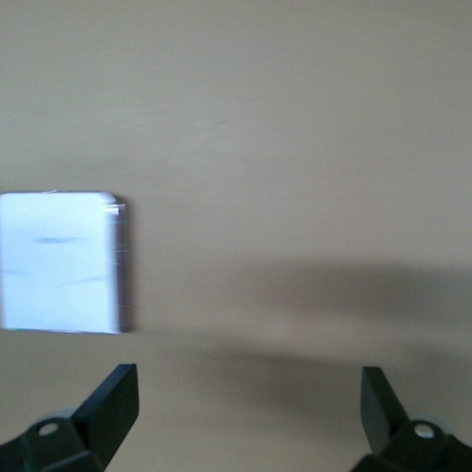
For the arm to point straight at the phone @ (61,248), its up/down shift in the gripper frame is 5 centimeters up.
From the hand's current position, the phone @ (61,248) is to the left.
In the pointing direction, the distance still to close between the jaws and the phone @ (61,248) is 7 centimeters.
